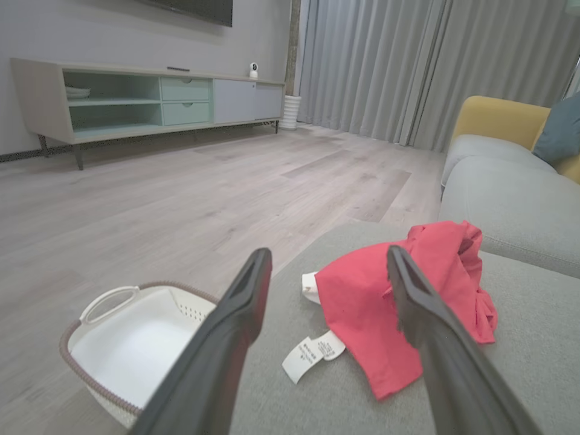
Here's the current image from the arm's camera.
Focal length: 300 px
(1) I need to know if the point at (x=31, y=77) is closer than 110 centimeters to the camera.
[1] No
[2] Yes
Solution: [1] No
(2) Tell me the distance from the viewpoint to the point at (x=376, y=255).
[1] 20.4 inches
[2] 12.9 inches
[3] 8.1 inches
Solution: [2] 12.9 inches
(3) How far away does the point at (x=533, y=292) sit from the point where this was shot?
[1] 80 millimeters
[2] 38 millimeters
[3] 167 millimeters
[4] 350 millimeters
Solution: [4] 350 millimeters
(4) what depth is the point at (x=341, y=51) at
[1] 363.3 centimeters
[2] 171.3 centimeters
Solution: [1] 363.3 centimeters
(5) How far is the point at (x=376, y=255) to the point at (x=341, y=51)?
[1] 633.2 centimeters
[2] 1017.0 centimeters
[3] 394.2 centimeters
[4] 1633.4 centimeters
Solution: [3] 394.2 centimeters
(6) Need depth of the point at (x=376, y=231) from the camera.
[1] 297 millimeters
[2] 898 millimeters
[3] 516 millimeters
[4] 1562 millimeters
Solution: [3] 516 millimeters
